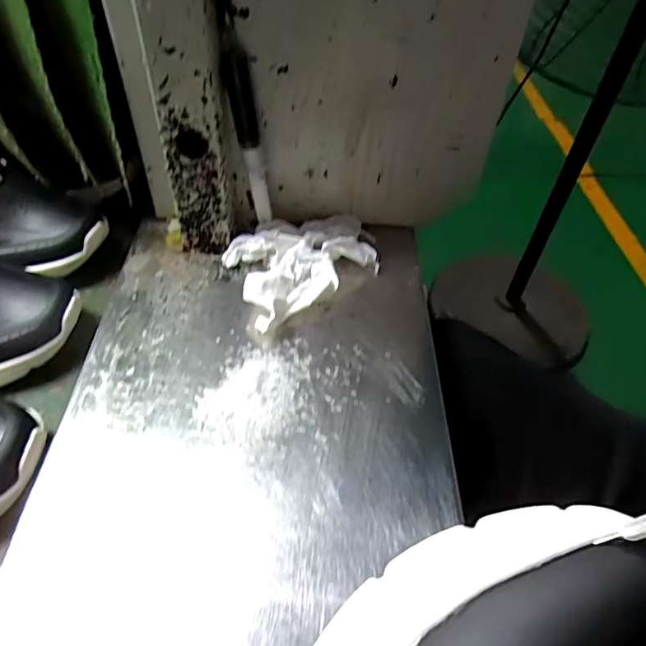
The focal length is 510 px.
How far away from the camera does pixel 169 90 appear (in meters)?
0.31

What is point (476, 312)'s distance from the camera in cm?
126.3

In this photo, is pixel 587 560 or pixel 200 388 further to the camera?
pixel 200 388

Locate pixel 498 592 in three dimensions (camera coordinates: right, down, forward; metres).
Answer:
(0.049, 0.075, 0.143)

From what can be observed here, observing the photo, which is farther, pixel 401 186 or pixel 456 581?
pixel 401 186

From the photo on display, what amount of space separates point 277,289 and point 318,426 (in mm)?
107

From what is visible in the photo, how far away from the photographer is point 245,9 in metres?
0.31

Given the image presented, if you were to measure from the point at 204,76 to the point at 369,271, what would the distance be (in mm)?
183

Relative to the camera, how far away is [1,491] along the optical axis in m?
0.27

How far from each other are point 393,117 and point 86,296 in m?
0.28

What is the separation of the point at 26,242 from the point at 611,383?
1218mm

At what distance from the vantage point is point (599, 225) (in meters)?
1.40

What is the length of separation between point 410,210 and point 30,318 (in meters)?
0.30

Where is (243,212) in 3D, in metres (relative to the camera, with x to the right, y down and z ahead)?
(-0.066, -0.093, 0.422)

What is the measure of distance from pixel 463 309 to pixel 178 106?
105.2cm

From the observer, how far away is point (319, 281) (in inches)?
15.13

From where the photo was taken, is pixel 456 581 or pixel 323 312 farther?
pixel 323 312

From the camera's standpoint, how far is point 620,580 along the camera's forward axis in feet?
0.47

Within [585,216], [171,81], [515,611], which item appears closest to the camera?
[515,611]

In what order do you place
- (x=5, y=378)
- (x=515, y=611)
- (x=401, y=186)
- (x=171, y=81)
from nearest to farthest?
(x=515, y=611) → (x=171, y=81) → (x=5, y=378) → (x=401, y=186)

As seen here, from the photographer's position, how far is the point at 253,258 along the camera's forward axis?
39.2 centimetres

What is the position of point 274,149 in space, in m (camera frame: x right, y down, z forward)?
(-0.037, -0.131, 0.379)

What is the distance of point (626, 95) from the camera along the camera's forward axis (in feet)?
2.63
